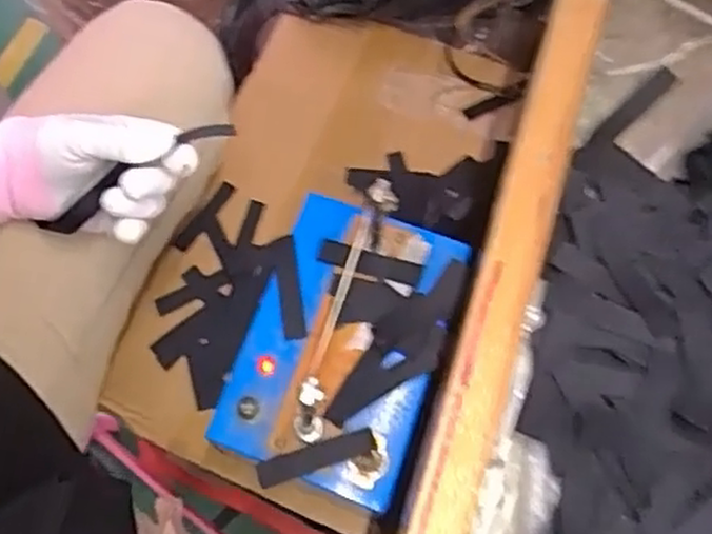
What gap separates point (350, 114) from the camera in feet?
2.27

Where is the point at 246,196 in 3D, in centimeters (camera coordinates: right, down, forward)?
(-9.7, -6.3, 65.7)

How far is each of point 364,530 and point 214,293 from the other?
21.0 centimetres

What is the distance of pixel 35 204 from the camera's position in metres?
0.47

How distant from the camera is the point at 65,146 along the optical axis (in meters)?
0.44

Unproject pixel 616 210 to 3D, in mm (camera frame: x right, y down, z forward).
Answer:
(145, -35, 454)

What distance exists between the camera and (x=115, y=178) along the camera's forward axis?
44.0 centimetres

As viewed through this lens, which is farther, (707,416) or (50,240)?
(50,240)

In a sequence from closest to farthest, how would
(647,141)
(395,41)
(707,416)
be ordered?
(707,416) < (647,141) < (395,41)

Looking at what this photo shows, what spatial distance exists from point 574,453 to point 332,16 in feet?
1.52

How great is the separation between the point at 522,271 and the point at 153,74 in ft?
0.99

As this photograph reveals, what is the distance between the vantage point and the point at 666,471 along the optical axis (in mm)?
407

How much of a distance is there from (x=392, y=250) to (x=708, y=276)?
0.585ft

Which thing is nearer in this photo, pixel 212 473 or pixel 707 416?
pixel 707 416

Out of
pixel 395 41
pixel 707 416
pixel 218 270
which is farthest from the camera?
pixel 395 41

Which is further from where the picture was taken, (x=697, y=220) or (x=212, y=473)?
(x=212, y=473)

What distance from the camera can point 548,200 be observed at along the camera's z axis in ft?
1.47

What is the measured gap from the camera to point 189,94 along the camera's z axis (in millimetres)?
559

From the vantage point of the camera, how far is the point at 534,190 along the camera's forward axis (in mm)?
446

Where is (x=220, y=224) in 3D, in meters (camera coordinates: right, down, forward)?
(-0.118, -0.038, 0.650)

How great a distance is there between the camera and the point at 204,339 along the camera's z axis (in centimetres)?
61.7

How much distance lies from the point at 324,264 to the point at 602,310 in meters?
0.17

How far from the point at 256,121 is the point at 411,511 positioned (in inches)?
15.69
